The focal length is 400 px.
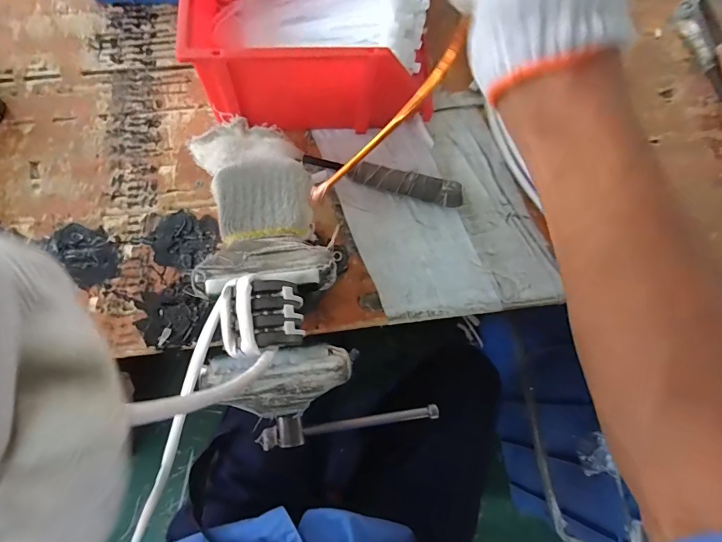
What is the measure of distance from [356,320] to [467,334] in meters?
0.95

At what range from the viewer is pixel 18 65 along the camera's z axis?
0.49 metres

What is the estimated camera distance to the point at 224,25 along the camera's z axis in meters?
0.47

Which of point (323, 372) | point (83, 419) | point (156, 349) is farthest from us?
point (156, 349)

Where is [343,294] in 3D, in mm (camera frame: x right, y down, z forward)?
(-20, 26, 432)

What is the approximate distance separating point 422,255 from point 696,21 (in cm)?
52.4

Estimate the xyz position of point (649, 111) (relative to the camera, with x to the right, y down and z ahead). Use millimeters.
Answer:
(368, -202, 552)

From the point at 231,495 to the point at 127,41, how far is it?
22.45 inches

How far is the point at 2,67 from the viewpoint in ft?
1.59

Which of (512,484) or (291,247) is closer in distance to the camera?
(291,247)

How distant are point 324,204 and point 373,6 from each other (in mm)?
202

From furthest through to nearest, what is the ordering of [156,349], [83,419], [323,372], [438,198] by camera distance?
[438,198], [156,349], [323,372], [83,419]

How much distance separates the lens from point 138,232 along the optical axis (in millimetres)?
434

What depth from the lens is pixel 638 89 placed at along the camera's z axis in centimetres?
56.5

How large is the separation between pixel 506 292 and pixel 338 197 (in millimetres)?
215

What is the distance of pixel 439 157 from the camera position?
1.623 ft

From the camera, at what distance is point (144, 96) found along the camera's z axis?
48.9 cm

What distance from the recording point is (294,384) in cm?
28.3

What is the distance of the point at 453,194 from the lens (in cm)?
44.8

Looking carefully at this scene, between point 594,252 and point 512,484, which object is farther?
point 512,484

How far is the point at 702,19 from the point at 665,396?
0.66 m

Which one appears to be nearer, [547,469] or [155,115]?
[155,115]

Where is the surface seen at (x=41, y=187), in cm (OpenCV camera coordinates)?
(-35.7, -9.2, 44.2)
